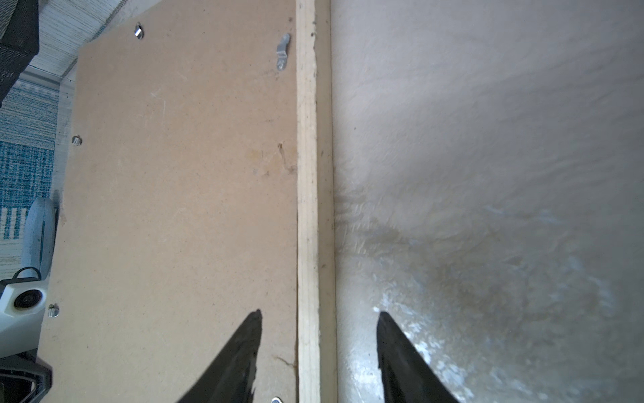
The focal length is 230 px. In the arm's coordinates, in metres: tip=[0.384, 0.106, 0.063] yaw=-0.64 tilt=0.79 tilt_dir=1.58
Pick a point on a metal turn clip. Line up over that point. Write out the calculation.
Metal turn clip: at (282, 52)
Going straight down, the gripper lands at: (356, 300)
Offset right in the image ≈ -0.044 m
Offset up in the image ≈ 0.156 m
Image right, in the arm's axes = (cos(yaw), sin(yaw)) = (cos(-0.64), sin(-0.64)) = (0.802, -0.597)
Image up, in the arm's axes = (-sin(yaw), cos(yaw)) = (0.597, 0.802)
Move = offset right × image right + offset up × image up = -0.044 × (0.802, -0.597) + 0.156 × (0.597, 0.802) = (0.058, 0.151) m
New position = tip + move = (0.384, 0.106) + (0.058, 0.151) = (0.442, 0.257) m
Length of the move = √(0.058² + 0.151²) = 0.162 m
Lined up before the move (within 0.02 m)? 0.162 ≥ 0.02, so no
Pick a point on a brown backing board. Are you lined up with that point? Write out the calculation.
Brown backing board: at (174, 191)
Going straight down, the gripper lands at: (356, 300)
Offset right in the image ≈ -0.160 m
Offset up in the image ≈ 0.071 m
Image right, in the arm's axes = (cos(yaw), sin(yaw)) = (cos(-0.64), sin(-0.64)) = (0.802, -0.597)
Image up, in the arm's axes = (-sin(yaw), cos(yaw)) = (0.597, 0.802)
Move = offset right × image right + offset up × image up = -0.160 × (0.802, -0.597) + 0.071 × (0.597, 0.802) = (-0.086, 0.152) m
New position = tip + move = (0.384, 0.106) + (-0.086, 0.152) = (0.298, 0.258) m
Length of the move = √((-0.086)² + 0.152²) = 0.175 m
Lined up (within 0.02 m)? 0.175 ≥ 0.02, so no
